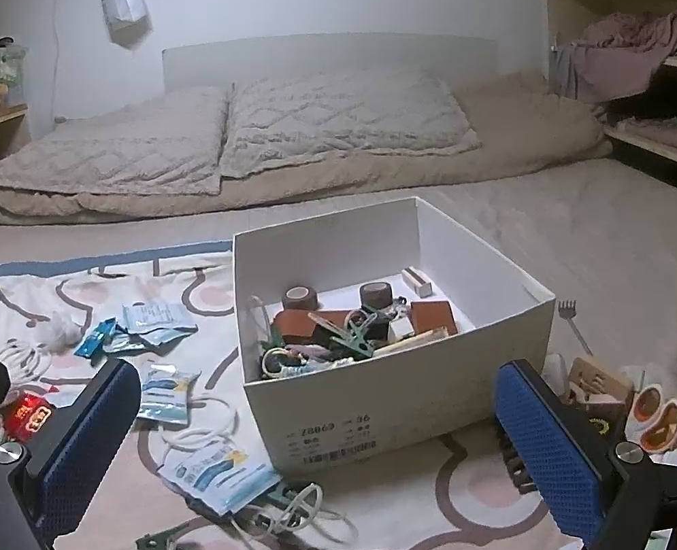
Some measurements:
What is the distance between the camera and the spot at pixel column 570, row 364?
a) 44 centimeters
b) 11 centimeters
c) 5 centimeters
d) 22 centimeters
=> a)
Tell me: the spot at pixel column 543, row 519 or the spot at pixel column 531, row 113, which is nearer the camera?
a) the spot at pixel column 531, row 113
b) the spot at pixel column 543, row 519
=> b)
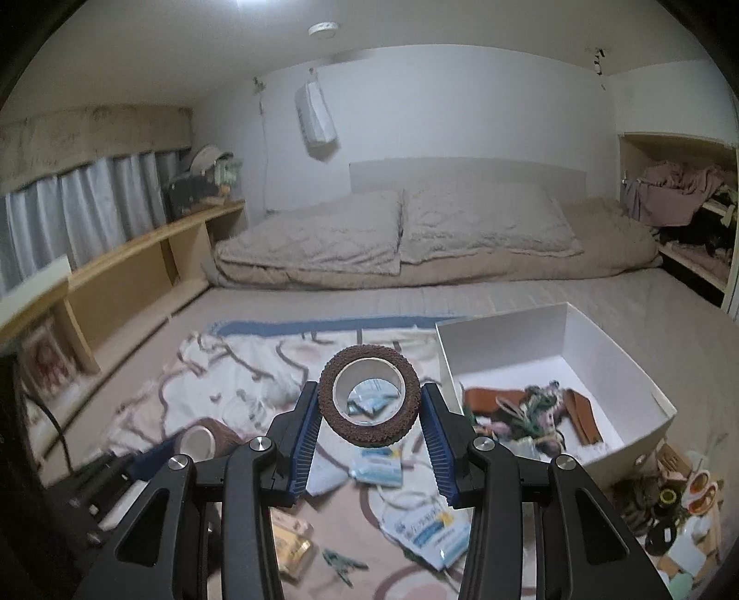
What is the distance between the camera and the spot at pixel column 519, row 462?
a) 7 centimeters
b) 4 centimeters
c) 2 centimeters
d) 1 centimeter
=> a)
Tell me: the spot at pixel column 158, row 268 or the spot at pixel column 572, row 395, which is nearer the camera?
a) the spot at pixel column 158, row 268
b) the spot at pixel column 572, row 395
=> b)
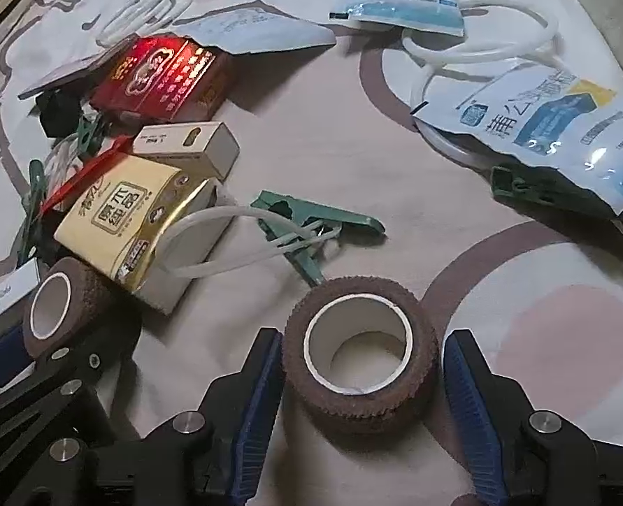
What is the distance between the camera and the spot at pixel column 29, row 304?
a) 16 centimeters
b) 8 centimeters
=> a)
Tell me: the spot at pixel column 453, row 458 or the spot at pixel column 475, row 54, which is nearer the camera?
a) the spot at pixel column 475, row 54
b) the spot at pixel column 453, row 458
=> b)
